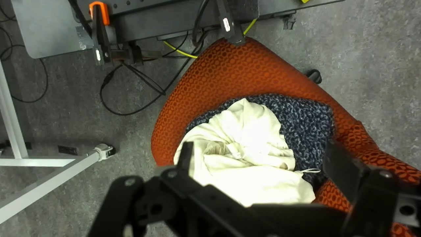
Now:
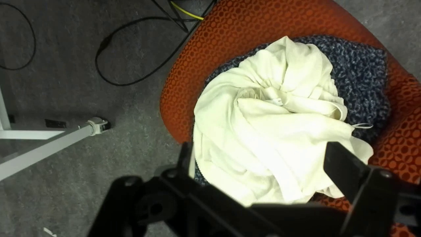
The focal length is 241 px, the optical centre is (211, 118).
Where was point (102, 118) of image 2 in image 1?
[108, 144]
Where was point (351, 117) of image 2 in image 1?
[302, 163]
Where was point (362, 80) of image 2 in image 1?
[309, 133]
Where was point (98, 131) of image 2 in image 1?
[105, 157]
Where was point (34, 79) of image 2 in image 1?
[47, 110]
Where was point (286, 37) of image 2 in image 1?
[244, 99]
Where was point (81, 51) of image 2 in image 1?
[87, 85]
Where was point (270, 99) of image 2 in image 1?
[231, 153]
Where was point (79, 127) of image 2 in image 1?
[87, 154]
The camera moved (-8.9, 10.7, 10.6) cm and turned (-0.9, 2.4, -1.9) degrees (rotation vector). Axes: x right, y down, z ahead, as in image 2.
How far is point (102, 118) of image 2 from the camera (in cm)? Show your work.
Same point in image 1: (108, 144)
Lens distortion: small
Corrected for the turn = (108, 144) rotated by (0.9, -2.4, 1.9) degrees = (95, 137)
Shift in y = 137 - 118 = 19 px
Pixels from centre = 137 - 118 = 19 px
Depth = (focal length * move down - pixels from centre * move ahead) / shift = (241 * 10.7 - 19 * 10.6) / 19 = (2578.7 - 201.4) / 19 = 2377.3 / 19 = 125.1 cm
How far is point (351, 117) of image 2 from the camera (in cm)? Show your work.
Same point in image 1: (302, 163)
Lens distortion: small
Corrected for the turn = (302, 163) rotated by (0.9, -2.4, 1.9) degrees = (289, 161)
Shift in x = 289 - 351 = -62 px
Pixels from centre = 289 - 211 = 78 px
Depth = (focal length * move right - pixels from centre * move ahead) / shift = (241 * (-8.9) - 78 * 10.6) / (-62) = (-2144.9 - 826.8) / (-62) = -2971.7 / (-62) = 47.9 cm
